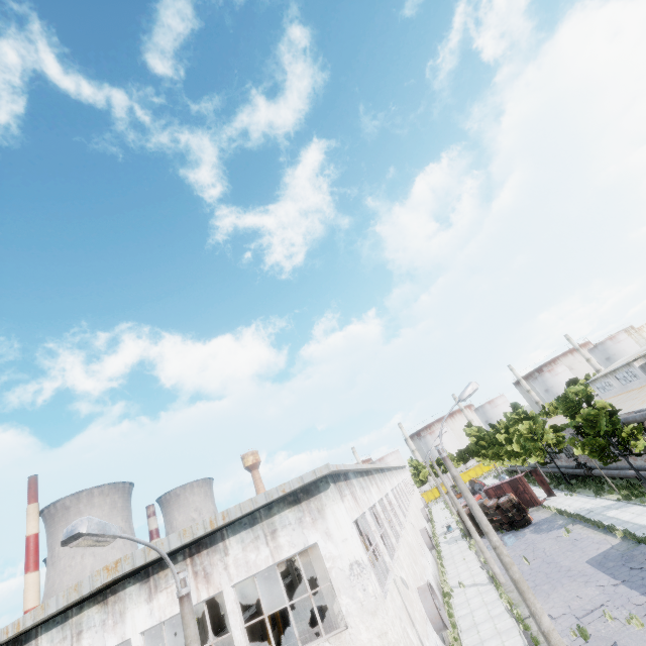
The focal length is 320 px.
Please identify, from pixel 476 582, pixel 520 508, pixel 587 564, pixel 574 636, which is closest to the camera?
pixel 574 636

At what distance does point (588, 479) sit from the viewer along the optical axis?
3422 cm

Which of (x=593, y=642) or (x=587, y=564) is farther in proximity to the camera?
(x=587, y=564)

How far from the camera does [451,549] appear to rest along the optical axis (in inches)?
1398

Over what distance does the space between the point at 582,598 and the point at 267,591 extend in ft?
79.0

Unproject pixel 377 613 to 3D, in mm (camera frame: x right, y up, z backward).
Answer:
(1791, -9623, -10711)

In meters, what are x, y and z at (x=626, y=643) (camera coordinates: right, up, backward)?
(11.66, -12.32, -12.42)

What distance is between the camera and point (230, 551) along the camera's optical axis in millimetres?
12648

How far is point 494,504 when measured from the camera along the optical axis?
32562 mm

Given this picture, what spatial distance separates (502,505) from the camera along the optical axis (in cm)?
3162

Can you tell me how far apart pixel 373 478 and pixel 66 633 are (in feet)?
57.2

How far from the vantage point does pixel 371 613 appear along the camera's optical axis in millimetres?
10750

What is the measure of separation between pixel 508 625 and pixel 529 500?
2261cm

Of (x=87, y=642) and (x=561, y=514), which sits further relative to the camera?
(x=561, y=514)

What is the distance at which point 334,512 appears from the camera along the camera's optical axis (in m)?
12.2

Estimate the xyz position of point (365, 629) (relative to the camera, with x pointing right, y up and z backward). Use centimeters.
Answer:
(141, -1008, -1062)

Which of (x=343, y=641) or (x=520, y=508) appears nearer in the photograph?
(x=343, y=641)

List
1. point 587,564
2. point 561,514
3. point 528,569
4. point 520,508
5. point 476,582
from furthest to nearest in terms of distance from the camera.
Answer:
point 520,508 > point 561,514 > point 476,582 > point 528,569 > point 587,564

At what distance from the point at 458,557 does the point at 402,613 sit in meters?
24.7

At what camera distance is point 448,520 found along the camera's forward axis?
5119 cm

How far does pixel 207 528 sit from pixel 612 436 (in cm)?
2966

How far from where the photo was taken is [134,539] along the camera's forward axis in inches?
250

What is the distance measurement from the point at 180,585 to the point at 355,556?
6.89 meters
